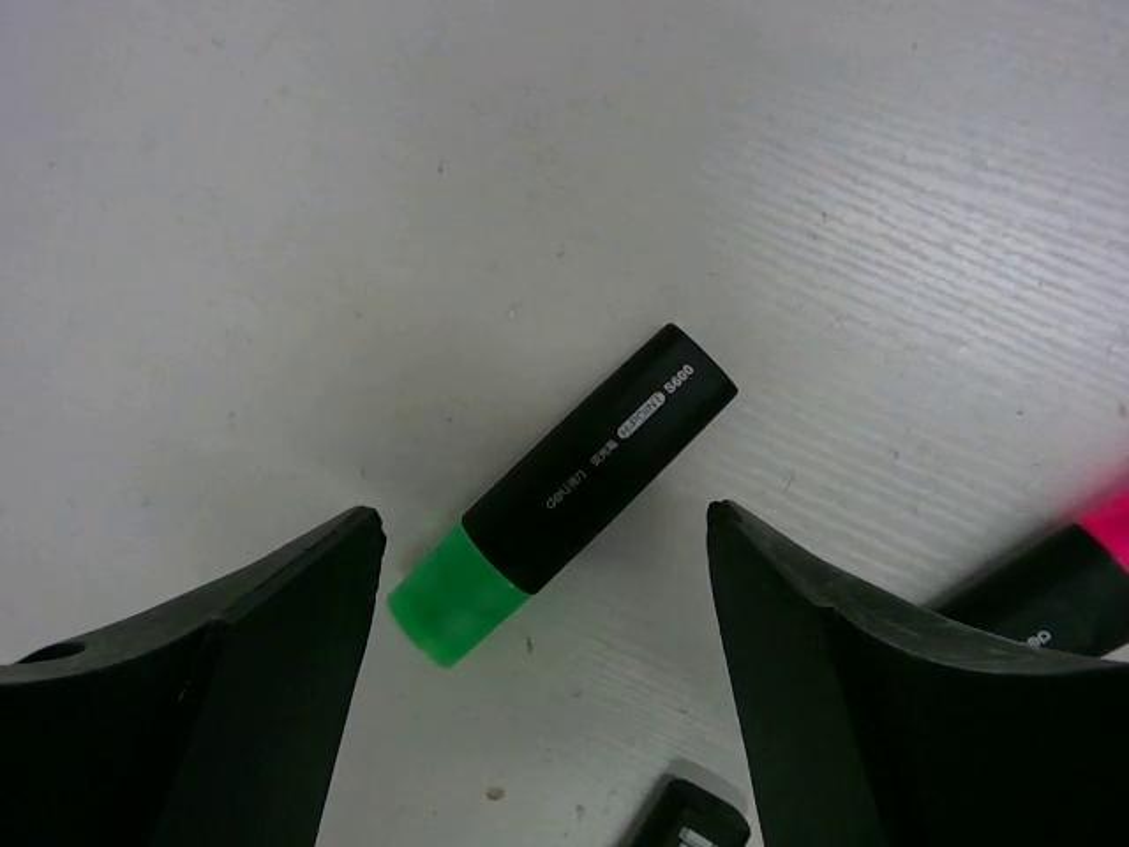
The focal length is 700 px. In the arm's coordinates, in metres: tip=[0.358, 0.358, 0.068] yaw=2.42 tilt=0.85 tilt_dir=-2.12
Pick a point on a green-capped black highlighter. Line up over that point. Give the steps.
Green-capped black highlighter: at (565, 486)
Going straight down, the gripper lands at: (564, 503)
Offset right in the picture ≈ 0.000 m
Offset up in the picture ≈ 0.004 m
Picture right, in the arm's axes = (cos(yaw), sin(yaw)) = (cos(2.42), sin(2.42)) = (-0.751, 0.661)
Picture up, in the arm's axes = (-sin(yaw), cos(yaw)) = (-0.661, -0.751)
Move = offset right × picture right + offset up × picture up = 0.000 × (-0.751, 0.661) + 0.004 × (-0.661, -0.751) = (-0.003, -0.003) m
Target = tip + move = (0.358, 0.358) + (-0.003, -0.003) = (0.355, 0.355) m
Length of the move = √((-0.003)² + (-0.003)²) = 0.004 m
Lined up already (within 0.02 m)? 0.004 < 0.02, so yes
